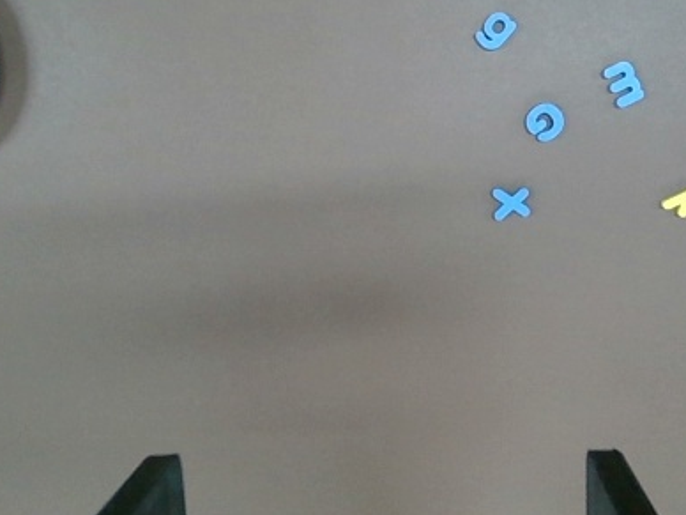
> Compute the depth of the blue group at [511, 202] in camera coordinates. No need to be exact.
Around 591 millimetres
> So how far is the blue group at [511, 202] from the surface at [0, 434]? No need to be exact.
Around 554 millimetres
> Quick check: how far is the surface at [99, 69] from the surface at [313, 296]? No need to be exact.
Around 279 millimetres
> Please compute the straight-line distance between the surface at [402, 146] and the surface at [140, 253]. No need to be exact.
Around 265 millimetres
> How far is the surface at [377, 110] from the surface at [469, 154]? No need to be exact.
Around 89 millimetres
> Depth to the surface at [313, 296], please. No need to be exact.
Around 646 millimetres
